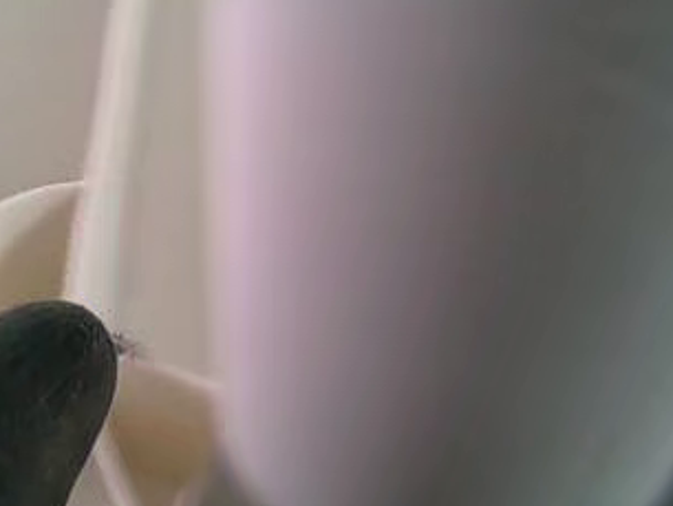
Q1. I'm trying to tell which is farther from the camera, pixel <396, 54> or pixel <16, 343>.
A1. Pixel <16, 343> is more distant.

Q2. What's the depth of pixel <382, 157> in this frame?
A2. Estimated at 44 mm.

Q3. What's the camera's distance to pixel <561, 146>?
A3. 43 mm from the camera.

